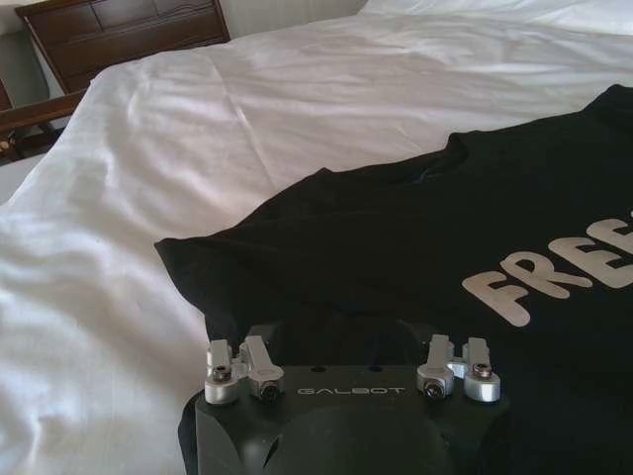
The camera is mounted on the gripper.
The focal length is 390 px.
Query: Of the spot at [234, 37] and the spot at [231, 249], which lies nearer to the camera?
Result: the spot at [231, 249]
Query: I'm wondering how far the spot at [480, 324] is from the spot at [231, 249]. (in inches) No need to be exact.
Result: roughly 7 in
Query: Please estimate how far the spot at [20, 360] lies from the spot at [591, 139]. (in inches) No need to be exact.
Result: roughly 21 in
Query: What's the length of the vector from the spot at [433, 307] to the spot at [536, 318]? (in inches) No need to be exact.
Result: roughly 2 in
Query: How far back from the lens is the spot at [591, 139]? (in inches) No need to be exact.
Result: roughly 16 in
